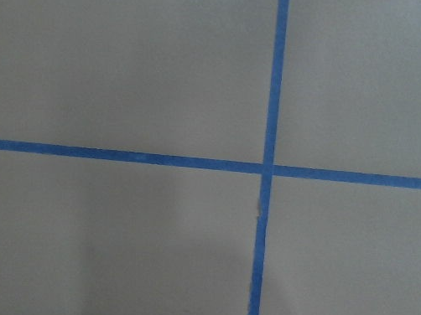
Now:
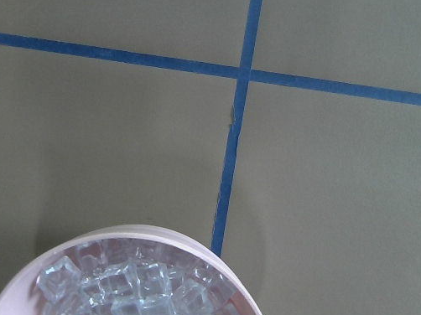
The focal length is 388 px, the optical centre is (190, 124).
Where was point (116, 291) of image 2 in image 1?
out of view
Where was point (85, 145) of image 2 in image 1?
[124, 242]
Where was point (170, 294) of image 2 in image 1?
out of view
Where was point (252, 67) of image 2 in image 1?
[275, 163]
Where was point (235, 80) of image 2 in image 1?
[259, 176]
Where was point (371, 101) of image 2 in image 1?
[387, 189]
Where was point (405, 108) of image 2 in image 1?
[419, 193]
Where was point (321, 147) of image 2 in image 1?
[345, 234]
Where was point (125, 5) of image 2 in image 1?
[156, 113]
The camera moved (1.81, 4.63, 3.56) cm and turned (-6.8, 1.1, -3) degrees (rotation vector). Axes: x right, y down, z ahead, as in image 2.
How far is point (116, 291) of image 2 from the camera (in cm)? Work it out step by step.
Same point in image 1: out of view, so can't triangulate
Depth by eye: about 29.4 cm
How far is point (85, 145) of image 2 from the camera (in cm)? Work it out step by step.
Same point in image 1: (124, 242)
Lens distortion: small
Without the rotation = (124, 242) rotated by (6.8, -1.1, 3) degrees = (113, 190)
Parallax in y = 190 - 145 = 45 px
Pixels from centre = 190 - 124 = 66 px
Depth = (focal length * move down - pixels from centre * move ahead) / parallax = (388 * 4.63 - 66 * 3.56) / 45 = (1796.44 - 234.96) / 45 = 1561.48 / 45 = 34.7 cm
